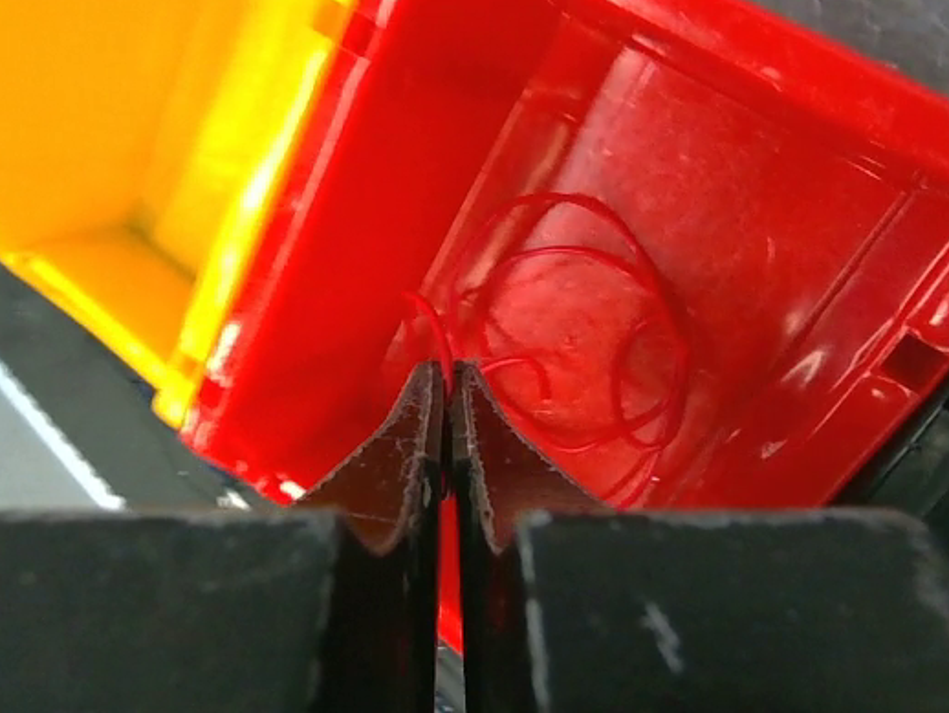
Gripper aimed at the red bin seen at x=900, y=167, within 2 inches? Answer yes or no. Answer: no
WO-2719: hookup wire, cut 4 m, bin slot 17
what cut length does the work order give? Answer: 4 m
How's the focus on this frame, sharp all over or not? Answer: Not sharp all over, somewhat soft
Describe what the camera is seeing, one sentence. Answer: Two dark gripper fingers are nearly touching over a red plastic bin with a loosely coiled thin red wire or cord in it, next to a yellow bin.
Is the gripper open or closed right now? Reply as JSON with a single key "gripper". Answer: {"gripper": "closed"}
